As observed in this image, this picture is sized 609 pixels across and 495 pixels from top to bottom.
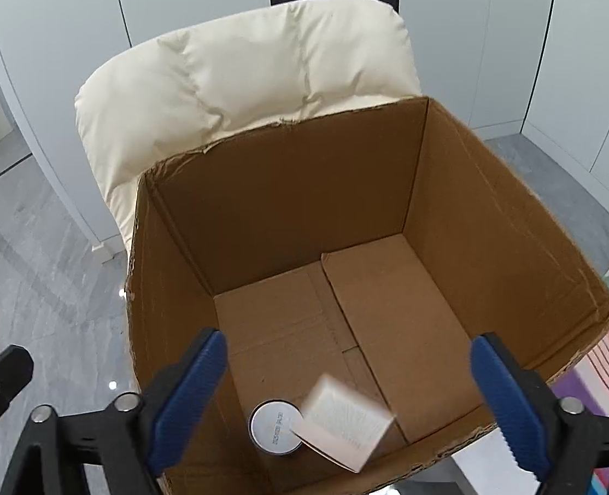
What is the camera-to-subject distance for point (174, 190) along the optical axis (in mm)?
294

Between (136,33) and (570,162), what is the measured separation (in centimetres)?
163.3

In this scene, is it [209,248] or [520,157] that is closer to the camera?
[209,248]

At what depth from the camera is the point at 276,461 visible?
0.30 m

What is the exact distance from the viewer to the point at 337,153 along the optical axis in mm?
326

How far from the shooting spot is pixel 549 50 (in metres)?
0.94

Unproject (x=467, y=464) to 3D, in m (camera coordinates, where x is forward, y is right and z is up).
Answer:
(0.242, 0.146, -0.208)

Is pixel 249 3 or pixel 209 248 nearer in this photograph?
pixel 209 248

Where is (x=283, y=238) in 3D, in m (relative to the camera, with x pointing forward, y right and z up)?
(0.396, -0.025, 0.010)

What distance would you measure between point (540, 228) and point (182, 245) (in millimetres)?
338

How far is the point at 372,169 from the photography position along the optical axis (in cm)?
35.7

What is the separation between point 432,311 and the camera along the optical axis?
0.39 metres

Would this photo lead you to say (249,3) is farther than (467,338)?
Yes

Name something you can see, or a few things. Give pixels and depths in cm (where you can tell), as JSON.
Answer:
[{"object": "round tin", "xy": [274, 425], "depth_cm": 27.4}, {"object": "small pink carton", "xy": [345, 421]}, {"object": "cream chair", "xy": [246, 77], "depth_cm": 42.6}, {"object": "cardboard box", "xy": [455, 192], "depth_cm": 32.0}]

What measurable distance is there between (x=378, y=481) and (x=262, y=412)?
178 millimetres

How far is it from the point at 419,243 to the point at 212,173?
0.914ft

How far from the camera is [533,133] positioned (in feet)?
4.05

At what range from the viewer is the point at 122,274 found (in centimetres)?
105.2
